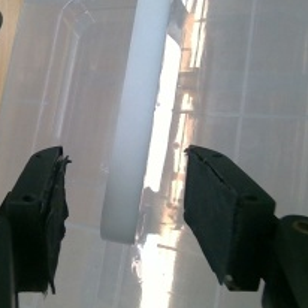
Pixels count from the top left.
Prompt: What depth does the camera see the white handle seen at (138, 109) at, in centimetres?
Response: approx. 11.1 cm

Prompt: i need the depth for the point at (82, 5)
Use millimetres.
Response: approx. 376 mm

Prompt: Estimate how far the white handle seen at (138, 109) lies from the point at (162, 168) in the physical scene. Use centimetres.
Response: approx. 21.7 cm

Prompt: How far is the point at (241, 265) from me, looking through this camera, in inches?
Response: approx. 3.3 in

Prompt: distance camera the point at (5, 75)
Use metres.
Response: approx. 0.405 m

